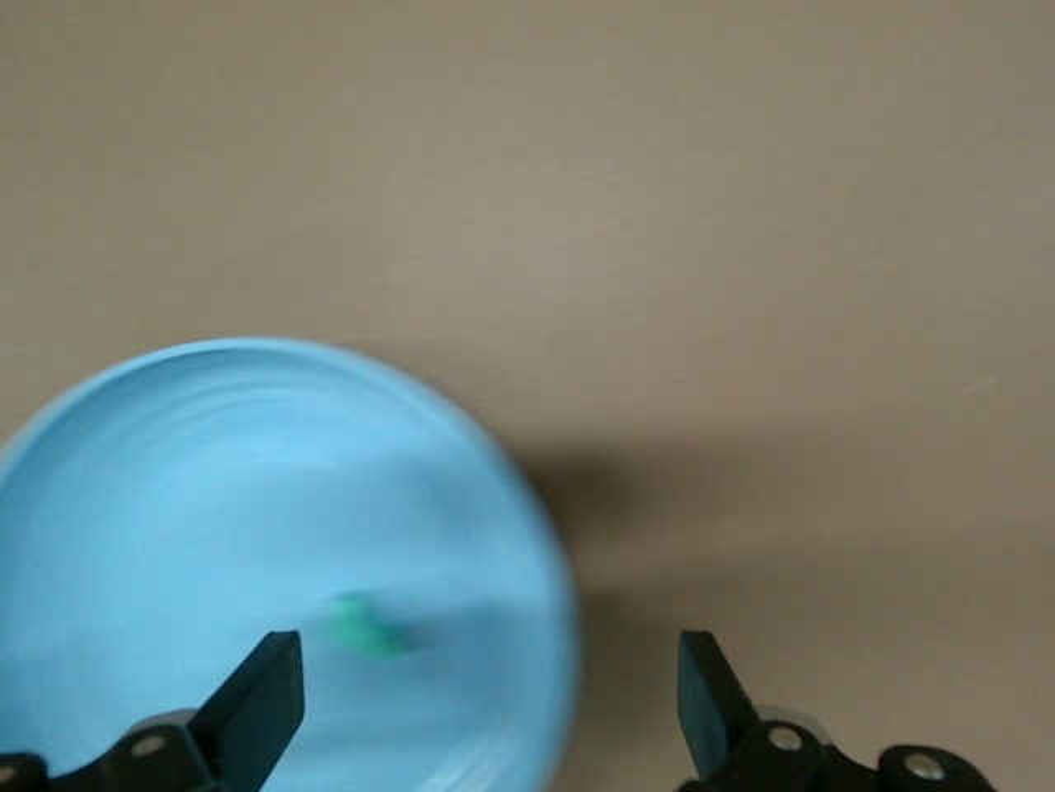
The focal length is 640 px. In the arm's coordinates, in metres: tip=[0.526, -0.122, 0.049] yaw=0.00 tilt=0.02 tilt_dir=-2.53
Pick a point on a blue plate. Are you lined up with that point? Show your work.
Blue plate: at (221, 494)
Spot straight below the gripper: (504, 578)
Error right in the picture: about -0.097 m
Error up in the picture: about 0.027 m
Picture right, in the arm's axes = (cos(yaw), sin(yaw)) = (cos(0.00), sin(0.00)) = (1.000, 0.000)
Picture up, in the arm's axes = (-sin(yaw), cos(yaw)) = (0.000, 1.000)
Move = error right * picture right + error up * picture up = -0.097 * (1.000, 0.000) + 0.027 * (0.000, 1.000) = (-0.097, 0.027) m
Goal = tip + move = (0.526, -0.122) + (-0.097, 0.027) = (0.429, -0.095) m
Length of the move = sqrt((-0.097)^2 + 0.027^2) = 0.101 m
Lined up (within 0.02 m)? 0.101 >= 0.02, so no
